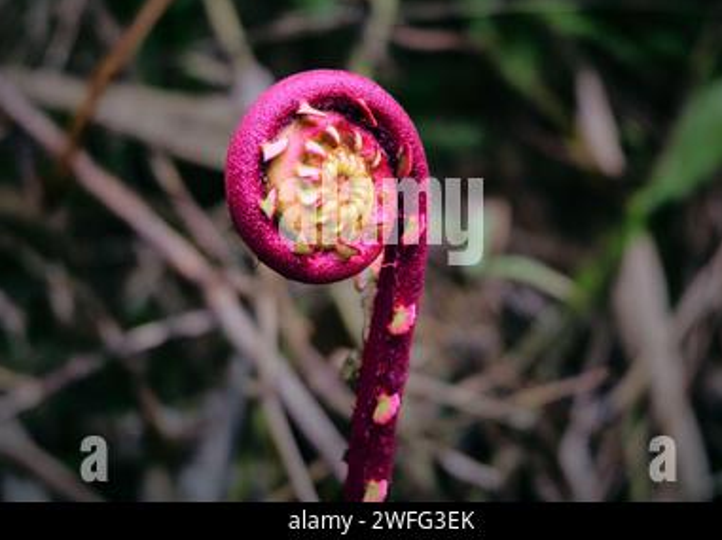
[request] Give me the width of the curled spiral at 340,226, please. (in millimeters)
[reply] Approx. 22 millimeters
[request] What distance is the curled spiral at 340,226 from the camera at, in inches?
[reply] Approx. 6.9 inches
